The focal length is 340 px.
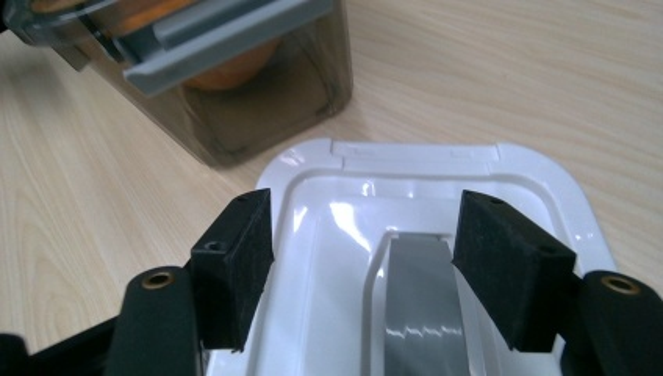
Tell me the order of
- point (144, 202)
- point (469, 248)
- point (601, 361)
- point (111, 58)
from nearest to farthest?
point (601, 361) < point (469, 248) < point (111, 58) < point (144, 202)

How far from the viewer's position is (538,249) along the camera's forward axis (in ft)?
0.224

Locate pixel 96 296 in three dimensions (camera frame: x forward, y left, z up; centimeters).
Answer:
(21.2, 14.8, -6.8)

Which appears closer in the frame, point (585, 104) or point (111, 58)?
point (111, 58)

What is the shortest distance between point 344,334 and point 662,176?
183mm

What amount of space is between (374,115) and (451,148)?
0.227 ft

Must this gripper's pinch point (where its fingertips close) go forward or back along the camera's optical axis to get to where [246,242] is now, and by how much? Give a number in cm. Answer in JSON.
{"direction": "back", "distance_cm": 3.5}

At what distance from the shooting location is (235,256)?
0.230 feet

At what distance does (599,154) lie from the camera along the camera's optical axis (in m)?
0.191

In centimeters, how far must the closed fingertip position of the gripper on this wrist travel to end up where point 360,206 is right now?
6.8

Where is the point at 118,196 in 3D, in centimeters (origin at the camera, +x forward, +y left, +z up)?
(25.5, 16.1, -0.7)

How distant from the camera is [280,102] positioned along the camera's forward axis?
214 millimetres

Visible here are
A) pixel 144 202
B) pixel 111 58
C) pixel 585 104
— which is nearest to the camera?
pixel 111 58

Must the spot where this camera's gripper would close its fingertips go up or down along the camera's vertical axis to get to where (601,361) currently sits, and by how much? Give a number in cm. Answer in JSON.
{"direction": "down", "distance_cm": 2.0}

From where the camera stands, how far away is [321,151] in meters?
0.190

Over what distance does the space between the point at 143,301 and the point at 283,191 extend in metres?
0.121

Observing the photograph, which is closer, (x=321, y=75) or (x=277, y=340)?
(x=277, y=340)

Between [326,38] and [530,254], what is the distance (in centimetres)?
16.1

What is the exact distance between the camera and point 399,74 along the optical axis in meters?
0.260

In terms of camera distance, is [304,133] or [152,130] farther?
[152,130]

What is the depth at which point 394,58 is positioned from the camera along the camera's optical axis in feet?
0.888

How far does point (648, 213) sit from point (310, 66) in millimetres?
193

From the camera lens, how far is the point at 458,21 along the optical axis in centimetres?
27.9

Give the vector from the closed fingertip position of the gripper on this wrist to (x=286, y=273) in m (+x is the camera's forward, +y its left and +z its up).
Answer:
(0.053, 0.030, -0.035)

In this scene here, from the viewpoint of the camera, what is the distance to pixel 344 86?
9.12 inches

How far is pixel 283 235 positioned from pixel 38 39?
0.423ft

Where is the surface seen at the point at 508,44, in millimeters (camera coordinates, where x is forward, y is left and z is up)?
(253, -133, 107)
